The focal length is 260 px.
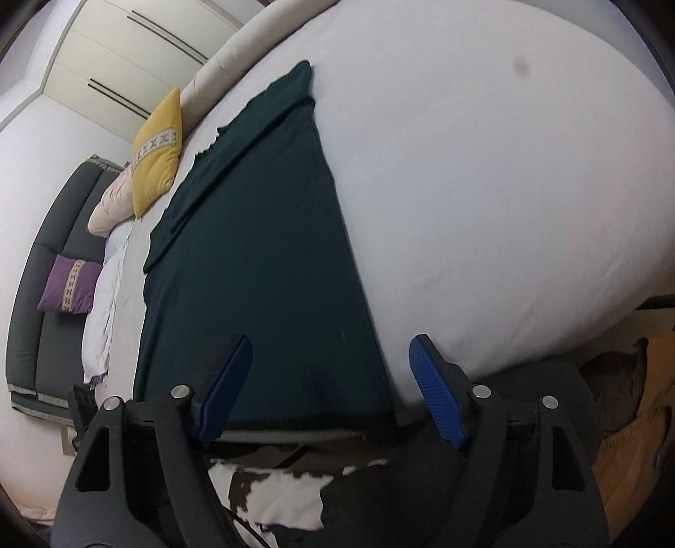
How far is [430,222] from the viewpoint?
0.477ft

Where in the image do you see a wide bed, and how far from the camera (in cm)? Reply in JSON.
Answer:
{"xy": [485, 190], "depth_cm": 12.9}

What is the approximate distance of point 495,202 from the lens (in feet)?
0.404

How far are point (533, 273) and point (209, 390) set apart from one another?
149 millimetres

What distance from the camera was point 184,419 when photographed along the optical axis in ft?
0.193

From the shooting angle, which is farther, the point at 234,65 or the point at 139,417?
the point at 234,65

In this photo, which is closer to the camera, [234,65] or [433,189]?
[433,189]

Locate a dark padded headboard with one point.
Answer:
(30, 304)

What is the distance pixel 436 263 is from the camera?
0.449 ft

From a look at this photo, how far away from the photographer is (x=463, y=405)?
2.57 inches

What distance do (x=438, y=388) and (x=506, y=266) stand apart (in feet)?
0.251

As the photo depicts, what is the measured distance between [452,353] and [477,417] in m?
0.059

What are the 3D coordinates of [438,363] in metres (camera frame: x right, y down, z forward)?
(0.040, 0.033, 0.088)

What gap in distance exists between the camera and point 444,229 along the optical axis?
0.139 metres

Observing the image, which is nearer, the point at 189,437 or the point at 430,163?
the point at 189,437

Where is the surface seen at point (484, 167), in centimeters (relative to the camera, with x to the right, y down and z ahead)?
(9.4, -6.8, 13.2)

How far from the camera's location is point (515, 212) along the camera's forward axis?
11.5cm

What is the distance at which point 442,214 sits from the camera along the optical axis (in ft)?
0.465
